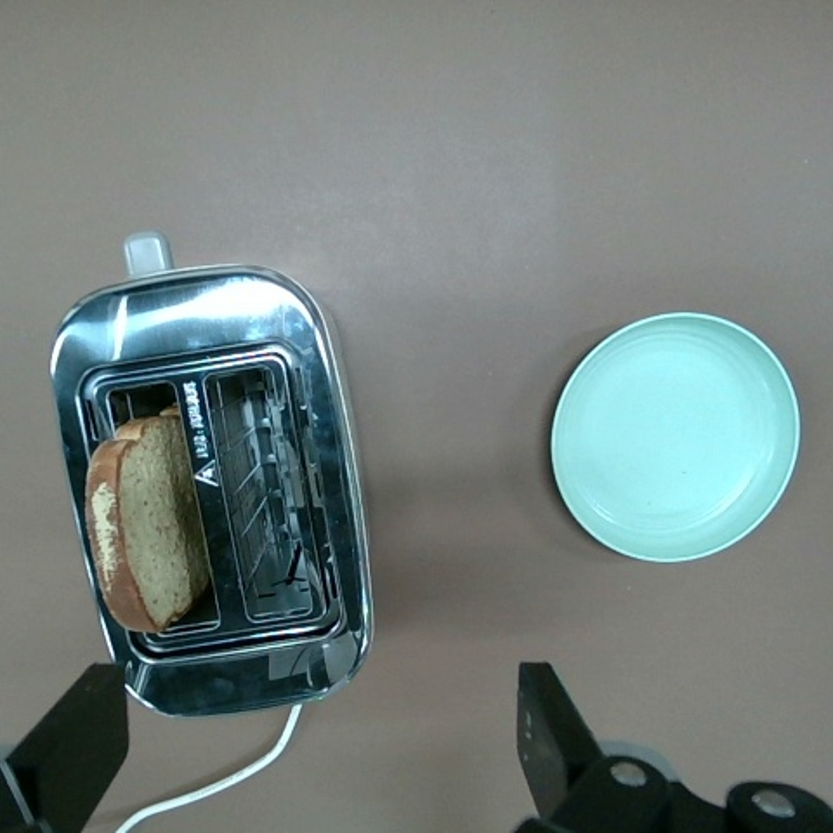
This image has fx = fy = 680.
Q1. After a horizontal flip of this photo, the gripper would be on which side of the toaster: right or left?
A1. left

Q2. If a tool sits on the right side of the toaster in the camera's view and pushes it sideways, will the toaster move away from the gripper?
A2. yes

